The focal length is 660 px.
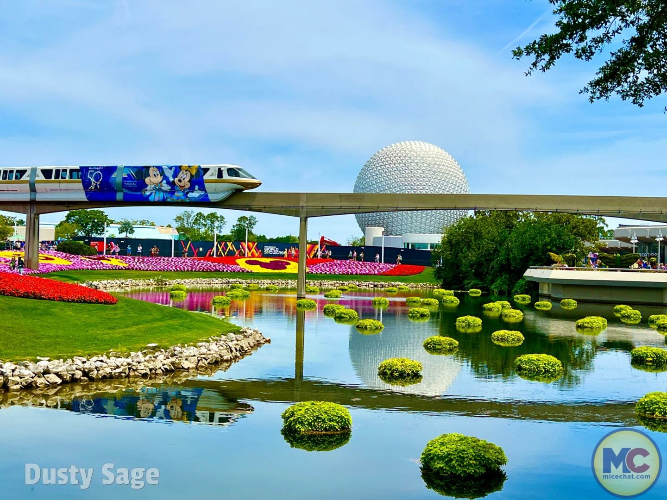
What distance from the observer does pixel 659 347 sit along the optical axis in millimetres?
22781

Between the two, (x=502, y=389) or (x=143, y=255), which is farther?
(x=143, y=255)

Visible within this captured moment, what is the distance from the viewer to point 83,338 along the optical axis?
1741cm

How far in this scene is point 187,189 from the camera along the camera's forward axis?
42.6 metres

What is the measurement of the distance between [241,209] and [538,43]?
34294mm

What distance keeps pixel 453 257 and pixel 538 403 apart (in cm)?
4825

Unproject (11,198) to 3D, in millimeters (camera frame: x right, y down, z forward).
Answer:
(-22890, -3637, 46562)

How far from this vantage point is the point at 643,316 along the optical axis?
116ft

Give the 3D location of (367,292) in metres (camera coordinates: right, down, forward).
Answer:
(2.73, 3.43, 52.50)

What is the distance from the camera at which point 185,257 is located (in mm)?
74812

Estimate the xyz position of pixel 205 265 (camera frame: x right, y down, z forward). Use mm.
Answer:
(-13169, 1553, 67625)

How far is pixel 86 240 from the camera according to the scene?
255ft

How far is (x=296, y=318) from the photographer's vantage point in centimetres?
3022

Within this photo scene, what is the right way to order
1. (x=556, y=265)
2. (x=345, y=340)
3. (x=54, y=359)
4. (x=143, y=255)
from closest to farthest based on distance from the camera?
(x=54, y=359)
(x=345, y=340)
(x=556, y=265)
(x=143, y=255)

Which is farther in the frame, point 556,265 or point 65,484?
point 556,265

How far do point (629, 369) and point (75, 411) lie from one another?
48.3 ft

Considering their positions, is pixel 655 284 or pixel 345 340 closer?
pixel 345 340

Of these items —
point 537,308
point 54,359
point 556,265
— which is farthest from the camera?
point 556,265

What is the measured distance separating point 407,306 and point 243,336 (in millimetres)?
18644

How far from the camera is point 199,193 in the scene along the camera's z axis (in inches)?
1672

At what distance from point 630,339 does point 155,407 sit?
1933 centimetres

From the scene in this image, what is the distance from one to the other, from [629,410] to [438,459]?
5.95 meters

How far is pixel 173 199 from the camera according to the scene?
4319 centimetres
